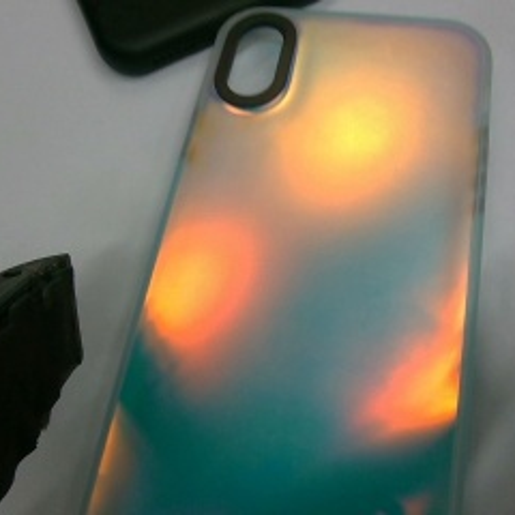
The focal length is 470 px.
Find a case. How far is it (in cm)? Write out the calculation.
Pixel: (325, 267)
Edges: (152, 258), (477, 282)
Size in pixels = sqrt((477 - 152)^2 + (282 - 258)^2) = 326 px
Actual size: about 8.0 cm
Depth = focal length * actual size / size in pixels = 470 * 8.0 / 326 = 11.5 cm
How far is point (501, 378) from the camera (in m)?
0.105
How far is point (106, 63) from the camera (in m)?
0.143
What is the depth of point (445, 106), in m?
0.125
